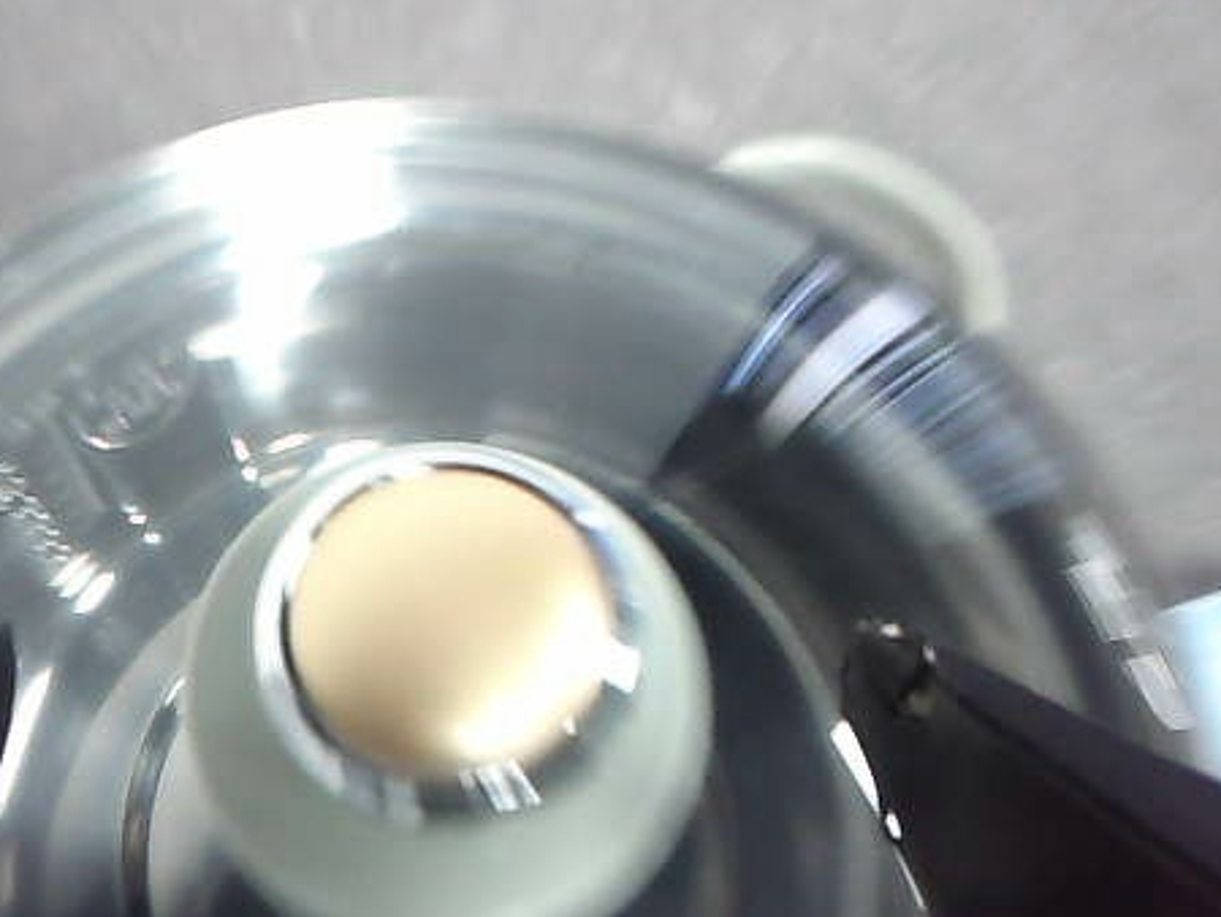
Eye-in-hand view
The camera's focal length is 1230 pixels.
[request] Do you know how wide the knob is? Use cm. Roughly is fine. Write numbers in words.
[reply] four centimetres
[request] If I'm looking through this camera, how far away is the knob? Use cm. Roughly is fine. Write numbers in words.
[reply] fifteen centimetres
